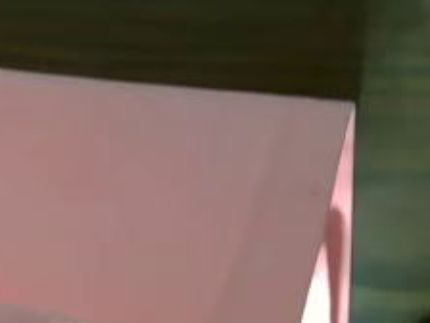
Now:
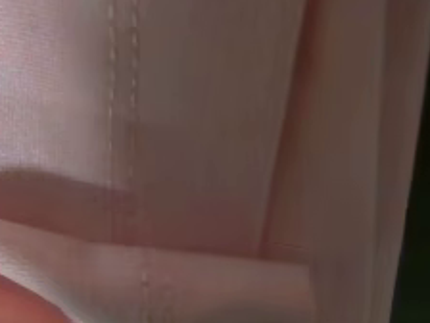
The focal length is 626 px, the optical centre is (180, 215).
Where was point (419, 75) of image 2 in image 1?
out of view
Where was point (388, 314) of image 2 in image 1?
out of view
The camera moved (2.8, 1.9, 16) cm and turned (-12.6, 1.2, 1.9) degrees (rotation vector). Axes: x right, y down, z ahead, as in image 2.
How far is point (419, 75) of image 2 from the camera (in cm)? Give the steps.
Match in image 1: out of view, so can't triangulate
Depth ≈ 6.7 cm
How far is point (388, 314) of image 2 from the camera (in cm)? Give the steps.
Match in image 1: out of view, so can't triangulate
Depth ≈ 8.3 cm
